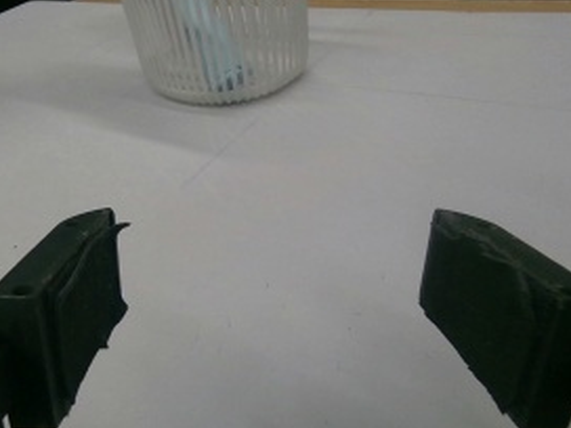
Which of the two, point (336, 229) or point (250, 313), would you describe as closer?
point (250, 313)

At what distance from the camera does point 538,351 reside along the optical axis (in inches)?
2.94

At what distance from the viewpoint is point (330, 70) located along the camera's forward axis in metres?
0.34

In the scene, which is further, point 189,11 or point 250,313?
point 189,11

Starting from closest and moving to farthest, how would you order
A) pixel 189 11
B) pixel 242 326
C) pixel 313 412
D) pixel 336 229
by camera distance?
pixel 313 412 → pixel 242 326 → pixel 336 229 → pixel 189 11

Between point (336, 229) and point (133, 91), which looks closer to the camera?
point (336, 229)

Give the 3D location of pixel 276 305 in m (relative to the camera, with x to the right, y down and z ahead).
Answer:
(-0.004, 0.035, 0.176)

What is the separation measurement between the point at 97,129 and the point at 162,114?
0.05 metres

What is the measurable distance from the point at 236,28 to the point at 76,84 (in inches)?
6.52

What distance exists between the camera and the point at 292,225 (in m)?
0.21

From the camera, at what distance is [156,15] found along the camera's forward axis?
275 millimetres

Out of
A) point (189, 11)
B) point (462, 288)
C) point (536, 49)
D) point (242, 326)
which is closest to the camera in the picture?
point (462, 288)

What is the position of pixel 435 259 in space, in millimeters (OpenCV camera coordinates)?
(31, 9, 98)

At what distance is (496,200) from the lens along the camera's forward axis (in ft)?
0.70

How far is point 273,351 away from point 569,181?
0.513 ft

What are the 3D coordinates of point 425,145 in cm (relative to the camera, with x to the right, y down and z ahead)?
(7.3, -3.6, 25.1)

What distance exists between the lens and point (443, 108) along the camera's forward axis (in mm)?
280

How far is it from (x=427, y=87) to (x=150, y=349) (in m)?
0.24

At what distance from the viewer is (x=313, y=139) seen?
0.27 metres

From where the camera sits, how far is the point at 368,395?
5.76 inches

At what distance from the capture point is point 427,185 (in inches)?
8.84

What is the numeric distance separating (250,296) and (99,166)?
142 millimetres

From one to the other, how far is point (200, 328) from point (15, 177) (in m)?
0.17
